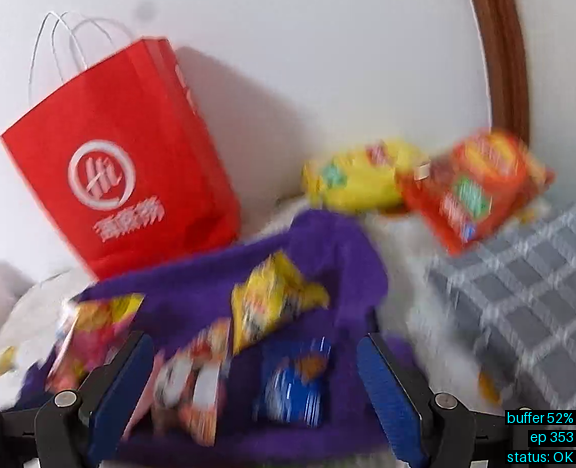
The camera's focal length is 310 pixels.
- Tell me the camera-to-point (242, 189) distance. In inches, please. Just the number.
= 18.2
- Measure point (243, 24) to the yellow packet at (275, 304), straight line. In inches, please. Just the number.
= 13.5
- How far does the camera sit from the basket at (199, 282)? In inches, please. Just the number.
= 12.8
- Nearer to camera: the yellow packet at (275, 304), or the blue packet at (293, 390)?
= blue packet
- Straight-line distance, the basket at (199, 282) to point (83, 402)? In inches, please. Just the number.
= 10.5
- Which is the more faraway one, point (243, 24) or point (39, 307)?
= point (39, 307)
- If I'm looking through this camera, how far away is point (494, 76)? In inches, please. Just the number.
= 15.0
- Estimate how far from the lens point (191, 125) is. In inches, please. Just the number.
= 12.7
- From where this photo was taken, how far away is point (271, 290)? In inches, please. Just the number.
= 9.3
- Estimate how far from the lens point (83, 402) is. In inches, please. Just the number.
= 2.4
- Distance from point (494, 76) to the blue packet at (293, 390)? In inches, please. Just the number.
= 21.0
